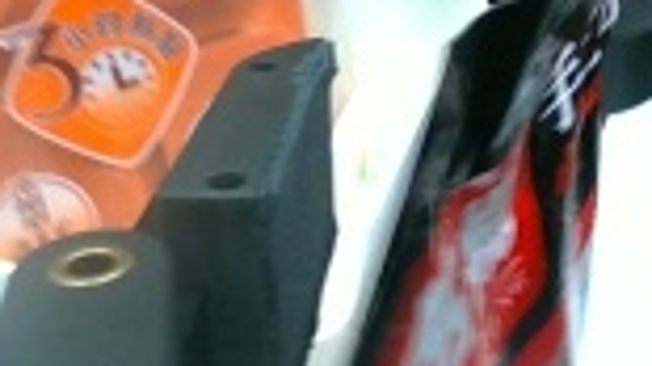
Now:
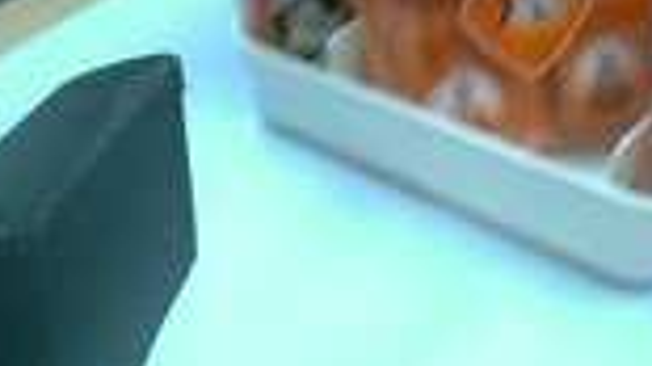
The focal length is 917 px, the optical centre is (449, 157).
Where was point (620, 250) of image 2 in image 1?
out of view
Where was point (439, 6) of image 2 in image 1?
out of view
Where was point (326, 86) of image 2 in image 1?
out of view
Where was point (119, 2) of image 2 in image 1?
out of view
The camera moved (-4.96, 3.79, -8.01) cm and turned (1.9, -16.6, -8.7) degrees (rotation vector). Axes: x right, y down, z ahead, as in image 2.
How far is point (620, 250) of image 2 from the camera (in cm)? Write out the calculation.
Same point in image 1: out of view, so can't triangulate
Depth by eye ~ 34.6 cm
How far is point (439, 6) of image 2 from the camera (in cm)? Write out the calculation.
Same point in image 1: out of view, so can't triangulate
Depth by eye ~ 37.0 cm
